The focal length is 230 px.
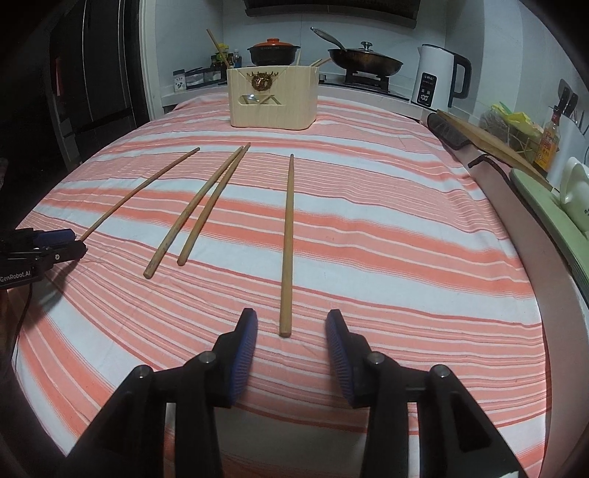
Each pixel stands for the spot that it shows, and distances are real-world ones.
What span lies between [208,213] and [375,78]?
0.955m

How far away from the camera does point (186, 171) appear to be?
257mm

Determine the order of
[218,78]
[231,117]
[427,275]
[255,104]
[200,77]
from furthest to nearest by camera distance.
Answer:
1. [218,78]
2. [200,77]
3. [231,117]
4. [255,104]
5. [427,275]

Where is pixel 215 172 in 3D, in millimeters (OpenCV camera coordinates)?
(-87, -95, 243)

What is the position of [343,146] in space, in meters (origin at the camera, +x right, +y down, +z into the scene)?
(0.081, -0.164, 0.310)

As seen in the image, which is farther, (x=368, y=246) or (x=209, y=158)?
(x=209, y=158)

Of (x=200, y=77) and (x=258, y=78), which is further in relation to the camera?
(x=200, y=77)

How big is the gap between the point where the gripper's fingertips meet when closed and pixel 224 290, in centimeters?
4.7

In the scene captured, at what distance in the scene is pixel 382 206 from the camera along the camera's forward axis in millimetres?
206

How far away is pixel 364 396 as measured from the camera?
0.062 meters

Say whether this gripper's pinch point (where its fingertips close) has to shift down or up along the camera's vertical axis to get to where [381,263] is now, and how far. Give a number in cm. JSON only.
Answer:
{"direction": "up", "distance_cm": 3.0}

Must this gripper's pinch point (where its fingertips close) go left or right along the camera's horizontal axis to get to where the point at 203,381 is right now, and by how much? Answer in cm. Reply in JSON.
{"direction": "left", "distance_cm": 3.1}

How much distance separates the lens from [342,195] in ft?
0.708

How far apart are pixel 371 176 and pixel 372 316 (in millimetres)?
183

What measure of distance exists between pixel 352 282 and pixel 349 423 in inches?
3.53

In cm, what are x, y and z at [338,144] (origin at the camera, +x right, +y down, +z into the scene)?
(7.5, -17.0, 31.5)

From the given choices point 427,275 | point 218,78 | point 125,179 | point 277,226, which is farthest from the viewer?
point 218,78

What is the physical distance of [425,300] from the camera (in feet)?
0.440

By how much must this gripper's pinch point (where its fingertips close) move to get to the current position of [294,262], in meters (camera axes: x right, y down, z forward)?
(0.002, -0.031, 0.028)

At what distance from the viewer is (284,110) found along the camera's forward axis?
344 millimetres

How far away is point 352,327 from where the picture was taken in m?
0.124

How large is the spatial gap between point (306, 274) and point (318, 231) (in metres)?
0.044

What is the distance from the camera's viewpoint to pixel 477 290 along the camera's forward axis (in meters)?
0.134

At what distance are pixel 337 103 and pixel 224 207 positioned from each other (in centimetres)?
58.3

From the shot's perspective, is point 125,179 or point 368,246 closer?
point 368,246

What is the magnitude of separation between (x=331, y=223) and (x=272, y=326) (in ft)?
0.337

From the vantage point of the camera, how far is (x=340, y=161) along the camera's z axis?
10.69 inches
